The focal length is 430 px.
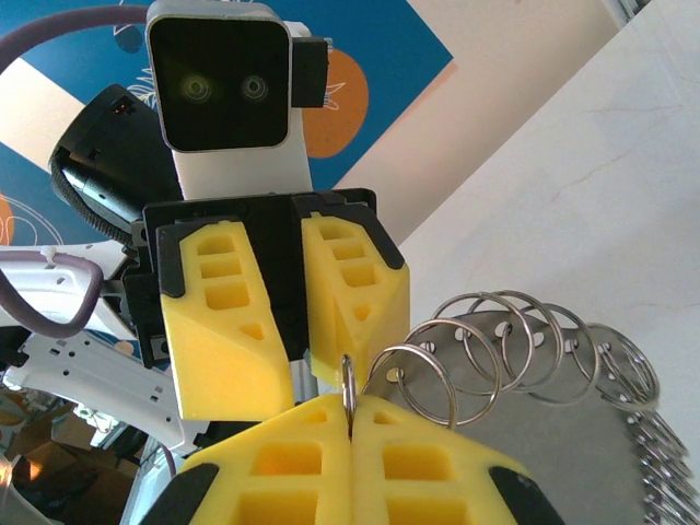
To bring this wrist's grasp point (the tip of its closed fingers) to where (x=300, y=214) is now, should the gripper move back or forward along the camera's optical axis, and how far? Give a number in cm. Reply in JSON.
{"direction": "forward", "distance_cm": 5.4}

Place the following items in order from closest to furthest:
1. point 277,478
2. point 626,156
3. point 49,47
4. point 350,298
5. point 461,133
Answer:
point 277,478, point 350,298, point 626,156, point 49,47, point 461,133

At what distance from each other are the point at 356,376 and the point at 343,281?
3.0cm

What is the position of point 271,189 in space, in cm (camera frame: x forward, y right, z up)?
(16.7, -3.0, 2.8)

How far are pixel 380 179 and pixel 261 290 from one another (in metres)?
0.626

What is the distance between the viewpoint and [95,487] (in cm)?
259.1

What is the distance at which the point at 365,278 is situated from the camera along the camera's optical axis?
127 millimetres

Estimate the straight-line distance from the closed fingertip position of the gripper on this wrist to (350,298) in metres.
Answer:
0.031

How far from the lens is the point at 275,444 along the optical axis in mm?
71

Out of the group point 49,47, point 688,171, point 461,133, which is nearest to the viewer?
point 688,171

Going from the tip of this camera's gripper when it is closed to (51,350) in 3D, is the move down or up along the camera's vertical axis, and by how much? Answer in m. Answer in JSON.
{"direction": "down", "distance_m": 0.052}

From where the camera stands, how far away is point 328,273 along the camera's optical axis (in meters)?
0.121

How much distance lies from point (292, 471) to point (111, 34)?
68.1 centimetres

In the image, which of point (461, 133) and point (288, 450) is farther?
point (461, 133)

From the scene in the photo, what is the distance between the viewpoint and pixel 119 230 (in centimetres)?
23.8

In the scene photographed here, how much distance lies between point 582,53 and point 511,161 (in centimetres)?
24.0

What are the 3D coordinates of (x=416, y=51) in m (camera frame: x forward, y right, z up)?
(0.637, 0.102, 0.314)

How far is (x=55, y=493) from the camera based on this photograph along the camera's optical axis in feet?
8.356

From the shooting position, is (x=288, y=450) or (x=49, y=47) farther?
(x=49, y=47)

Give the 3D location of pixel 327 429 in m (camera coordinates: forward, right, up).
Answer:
(0.075, -0.004, -0.029)

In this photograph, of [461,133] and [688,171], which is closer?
[688,171]

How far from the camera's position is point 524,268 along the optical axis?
0.468 meters

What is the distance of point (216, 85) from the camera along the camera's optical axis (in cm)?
13.7

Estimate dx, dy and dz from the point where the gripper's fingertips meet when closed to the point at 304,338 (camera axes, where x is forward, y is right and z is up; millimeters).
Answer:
(79, -19, 3)

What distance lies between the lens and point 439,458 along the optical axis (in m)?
0.070

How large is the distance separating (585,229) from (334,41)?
1.399 ft

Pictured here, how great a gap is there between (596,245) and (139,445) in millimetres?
1585
